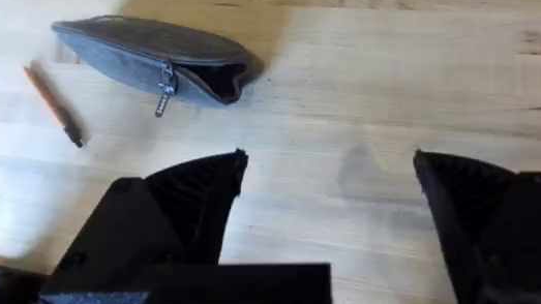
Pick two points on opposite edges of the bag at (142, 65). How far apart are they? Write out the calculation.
Physical span: about 20.5 cm
Edges: (72, 50), (241, 86)
Span in the image = sqrt((241 - 72)^2 + (86 - 50)^2) = 173 px
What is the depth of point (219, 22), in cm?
48.9
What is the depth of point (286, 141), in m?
0.463
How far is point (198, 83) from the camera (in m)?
0.413
